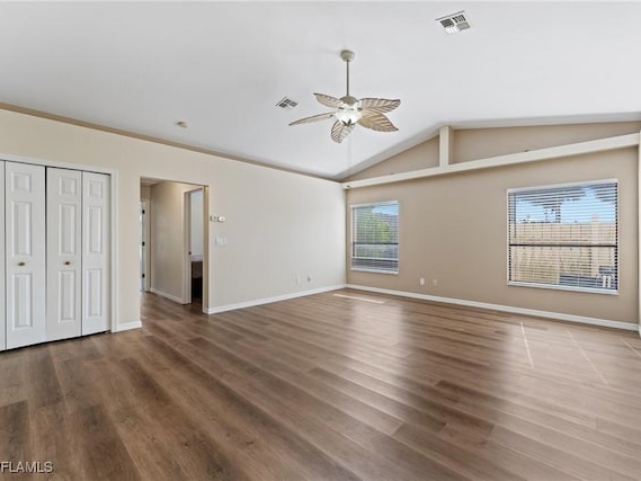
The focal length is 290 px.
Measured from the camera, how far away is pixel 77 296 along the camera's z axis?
3908mm

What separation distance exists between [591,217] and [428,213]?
252 cm

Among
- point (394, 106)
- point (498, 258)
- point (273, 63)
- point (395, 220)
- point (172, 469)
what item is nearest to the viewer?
point (172, 469)

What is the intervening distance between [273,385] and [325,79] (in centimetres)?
345

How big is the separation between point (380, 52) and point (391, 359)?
329 cm

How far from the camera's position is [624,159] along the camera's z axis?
12.5 ft

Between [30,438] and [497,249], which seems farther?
[497,249]

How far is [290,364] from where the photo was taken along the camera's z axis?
9.69 ft

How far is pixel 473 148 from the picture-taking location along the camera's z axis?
17.5ft

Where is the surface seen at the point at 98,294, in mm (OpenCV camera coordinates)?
(-2958, 727, 4068)

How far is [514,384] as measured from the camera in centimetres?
240

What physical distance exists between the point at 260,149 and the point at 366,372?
168 inches

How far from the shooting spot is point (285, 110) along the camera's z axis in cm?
427

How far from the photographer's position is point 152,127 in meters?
4.37

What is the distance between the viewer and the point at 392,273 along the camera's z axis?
6.50m

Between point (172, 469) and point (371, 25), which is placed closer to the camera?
point (172, 469)

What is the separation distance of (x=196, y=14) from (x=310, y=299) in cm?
479

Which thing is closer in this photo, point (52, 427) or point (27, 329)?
point (52, 427)

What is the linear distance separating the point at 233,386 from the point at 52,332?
2.83 metres

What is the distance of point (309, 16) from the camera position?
8.70 feet

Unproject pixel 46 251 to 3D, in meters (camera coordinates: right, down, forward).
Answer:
(-3.30, 0.14, 3.71)

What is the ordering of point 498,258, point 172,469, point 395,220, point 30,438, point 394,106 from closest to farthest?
1. point 172,469
2. point 30,438
3. point 394,106
4. point 498,258
5. point 395,220

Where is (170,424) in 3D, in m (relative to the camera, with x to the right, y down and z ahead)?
(-1.01, 1.25, 2.04)
